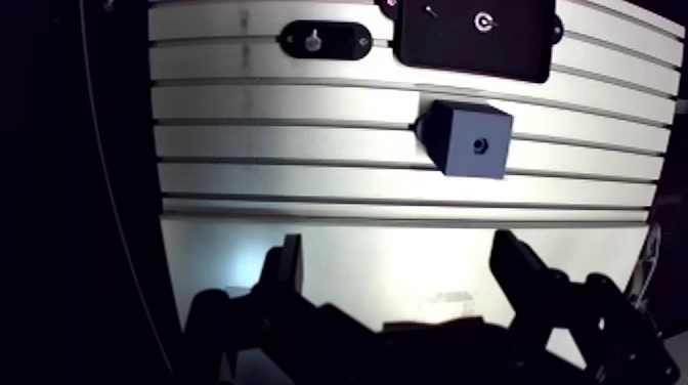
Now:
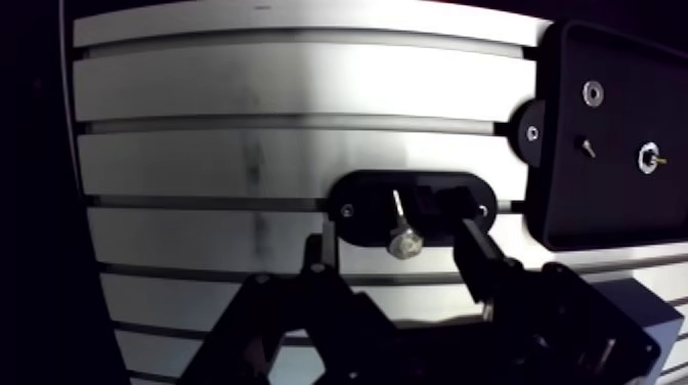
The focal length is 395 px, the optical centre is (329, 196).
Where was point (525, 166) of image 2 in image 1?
[392, 21]
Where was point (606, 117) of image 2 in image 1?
out of view
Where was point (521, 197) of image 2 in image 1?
[391, 38]
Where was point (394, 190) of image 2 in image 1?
[314, 29]
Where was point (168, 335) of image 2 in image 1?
[188, 125]
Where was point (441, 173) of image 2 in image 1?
[340, 22]
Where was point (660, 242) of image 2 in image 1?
[501, 76]
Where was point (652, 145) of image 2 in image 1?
[485, 13]
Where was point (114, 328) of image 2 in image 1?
[153, 126]
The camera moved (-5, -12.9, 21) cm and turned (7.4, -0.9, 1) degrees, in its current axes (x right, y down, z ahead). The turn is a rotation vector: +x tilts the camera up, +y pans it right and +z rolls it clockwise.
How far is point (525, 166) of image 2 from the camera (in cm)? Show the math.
In image 1: (392, 21)
Lens distortion: too large to triangulate
Depth ≈ 22.9 cm
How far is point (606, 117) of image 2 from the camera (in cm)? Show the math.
In image 1: out of view, so can't triangulate
Depth ≈ 21.6 cm
